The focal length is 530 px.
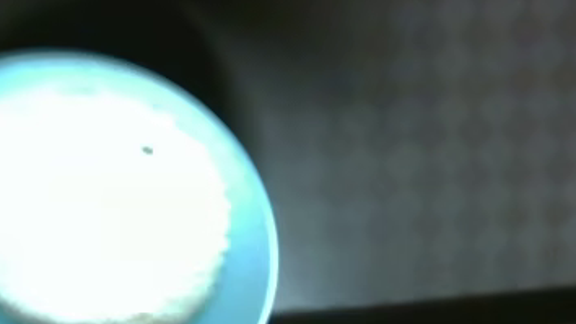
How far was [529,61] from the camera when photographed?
0.687ft

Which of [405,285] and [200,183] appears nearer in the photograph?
[200,183]

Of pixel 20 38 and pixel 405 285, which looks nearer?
pixel 20 38

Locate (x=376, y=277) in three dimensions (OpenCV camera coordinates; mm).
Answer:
(34, 46, 212)

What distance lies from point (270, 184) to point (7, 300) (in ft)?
0.345

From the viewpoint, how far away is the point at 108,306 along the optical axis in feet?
0.603

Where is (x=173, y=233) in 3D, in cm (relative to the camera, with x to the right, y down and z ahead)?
(-4.0, 2.5, 17.9)

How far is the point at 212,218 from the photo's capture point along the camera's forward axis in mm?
176

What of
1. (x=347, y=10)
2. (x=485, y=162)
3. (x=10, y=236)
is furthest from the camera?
(x=485, y=162)

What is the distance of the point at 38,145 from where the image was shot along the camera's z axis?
16.2 centimetres

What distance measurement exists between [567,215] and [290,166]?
113 mm

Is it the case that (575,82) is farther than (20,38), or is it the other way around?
(575,82)

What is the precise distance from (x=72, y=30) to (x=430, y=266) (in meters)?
0.160

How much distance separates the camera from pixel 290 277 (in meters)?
0.205

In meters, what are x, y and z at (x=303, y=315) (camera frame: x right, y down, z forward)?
(0.005, 0.060, 0.208)

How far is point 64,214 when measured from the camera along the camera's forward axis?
0.174 m

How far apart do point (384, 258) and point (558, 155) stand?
77 mm

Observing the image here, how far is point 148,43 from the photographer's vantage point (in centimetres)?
18.0

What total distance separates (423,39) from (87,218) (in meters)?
0.135

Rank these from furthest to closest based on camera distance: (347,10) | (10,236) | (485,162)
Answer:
1. (485,162)
2. (347,10)
3. (10,236)

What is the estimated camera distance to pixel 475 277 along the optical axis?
22.1 cm

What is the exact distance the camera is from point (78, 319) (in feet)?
0.601

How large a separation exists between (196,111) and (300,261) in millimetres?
88
